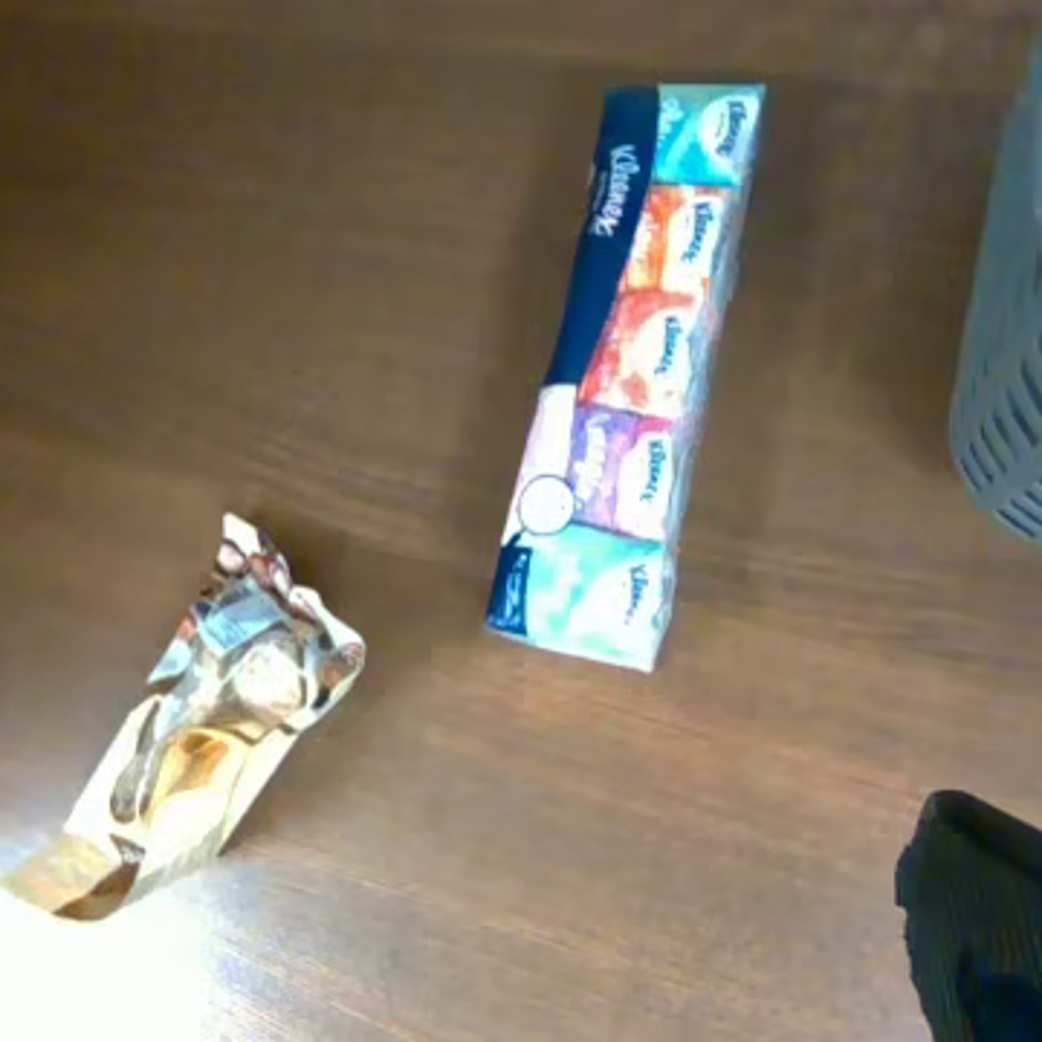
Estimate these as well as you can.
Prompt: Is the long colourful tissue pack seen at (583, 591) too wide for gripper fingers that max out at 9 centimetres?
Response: No.

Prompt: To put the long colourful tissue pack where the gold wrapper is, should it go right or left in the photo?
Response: left

